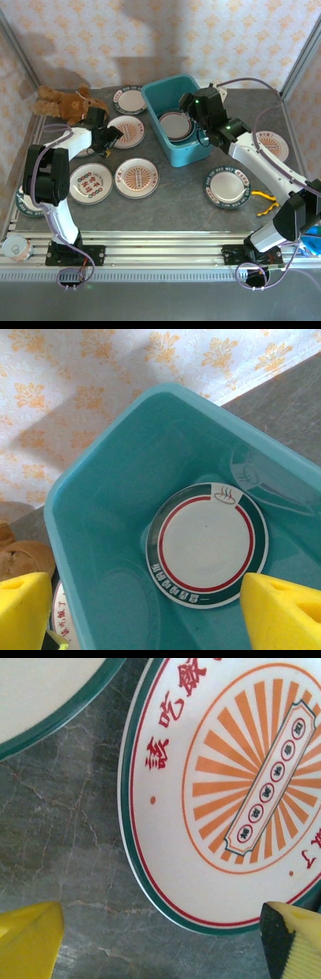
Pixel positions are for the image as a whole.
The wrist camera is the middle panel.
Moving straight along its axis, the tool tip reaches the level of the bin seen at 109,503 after 10.6 inches.
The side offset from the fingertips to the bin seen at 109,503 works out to 2.1 inches to the left.
